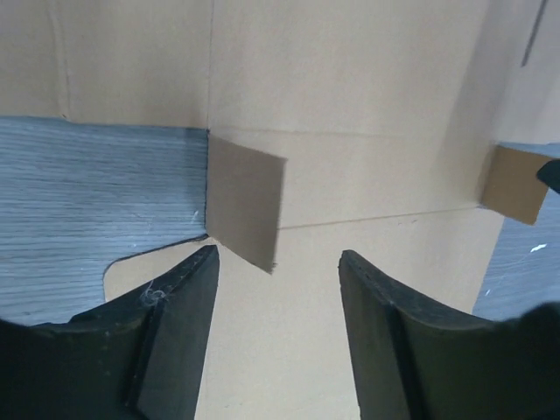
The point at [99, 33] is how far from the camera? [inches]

5.6 in

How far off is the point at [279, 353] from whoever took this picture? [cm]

26.5 cm

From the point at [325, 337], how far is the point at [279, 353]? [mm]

42 mm

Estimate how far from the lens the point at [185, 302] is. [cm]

10.0 cm

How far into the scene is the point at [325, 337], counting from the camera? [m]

0.283 m

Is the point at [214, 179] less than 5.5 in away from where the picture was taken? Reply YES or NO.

NO

